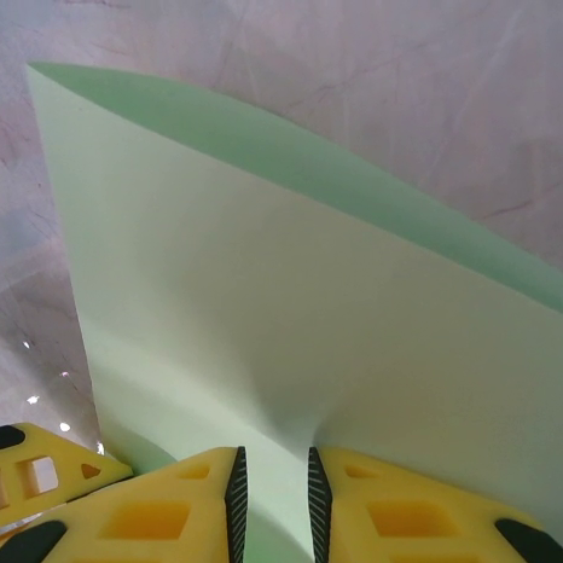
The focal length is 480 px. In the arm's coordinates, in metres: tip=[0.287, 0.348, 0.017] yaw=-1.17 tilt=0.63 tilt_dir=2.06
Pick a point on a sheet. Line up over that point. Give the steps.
Sheet: pixel (312, 302)
Spot straight below the gripper: (286, 460)
Error right in the picture ≈ 0.007 m
Error up in the picture ≈ 0.040 m
Picture right, in the arm's axes = (cos(yaw), sin(yaw)) = (cos(-1.17), sin(-1.17)) = (0.390, -0.921)
Picture up, in the arm's axes = (-sin(yaw), cos(yaw)) = (0.921, 0.390)
Move = error right * picture right + error up * picture up = 0.007 * (0.390, -0.921) + 0.040 * (0.921, 0.390) = (0.040, 0.009) m
New position = tip + move = (0.287, 0.348) + (0.040, 0.009) = (0.327, 0.357) m
Distance to move = sqrt(0.040^2 + 0.009^2) = 0.041 m
Lined up before moving (within 0.02 m)? 0.041 >= 0.02, so no
